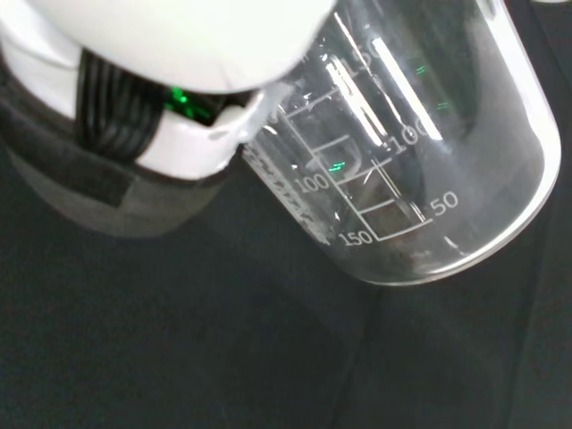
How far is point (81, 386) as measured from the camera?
0.22 m

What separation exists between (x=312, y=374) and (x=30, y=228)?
0.17m

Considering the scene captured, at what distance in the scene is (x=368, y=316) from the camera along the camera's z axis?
0.35 meters

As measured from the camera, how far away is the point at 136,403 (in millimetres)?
238

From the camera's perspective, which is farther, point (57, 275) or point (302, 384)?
point (302, 384)

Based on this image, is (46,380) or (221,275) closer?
(46,380)

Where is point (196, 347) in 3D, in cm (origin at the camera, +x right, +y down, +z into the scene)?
(-4.4, 6.3, 26.3)

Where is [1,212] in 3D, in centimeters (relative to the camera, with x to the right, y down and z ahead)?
(-10.8, -0.1, 20.7)

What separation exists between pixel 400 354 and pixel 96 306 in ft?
0.71

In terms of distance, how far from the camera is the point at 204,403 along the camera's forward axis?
0.26 meters

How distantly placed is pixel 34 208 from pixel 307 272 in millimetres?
154

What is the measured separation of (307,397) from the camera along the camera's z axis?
0.31m

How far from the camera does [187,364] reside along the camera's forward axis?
25.8 centimetres

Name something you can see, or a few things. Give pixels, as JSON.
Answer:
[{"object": "held beaker", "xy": [420, 152]}]

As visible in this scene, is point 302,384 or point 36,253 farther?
point 302,384

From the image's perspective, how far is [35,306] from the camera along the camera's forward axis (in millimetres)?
214

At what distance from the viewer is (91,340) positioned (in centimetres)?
22.8

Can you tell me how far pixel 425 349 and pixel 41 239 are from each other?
27.1cm
